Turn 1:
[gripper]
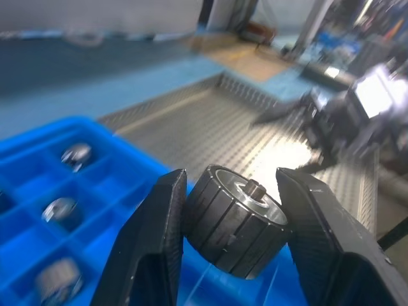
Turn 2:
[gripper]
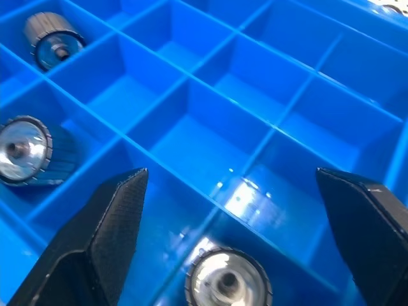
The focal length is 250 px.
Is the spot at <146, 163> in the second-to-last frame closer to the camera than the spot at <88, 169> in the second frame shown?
no
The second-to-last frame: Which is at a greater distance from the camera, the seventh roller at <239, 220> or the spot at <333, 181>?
the spot at <333, 181>
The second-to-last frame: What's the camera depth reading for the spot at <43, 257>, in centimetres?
around 19.3cm
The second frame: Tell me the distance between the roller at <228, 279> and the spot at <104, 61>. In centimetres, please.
around 14.6cm
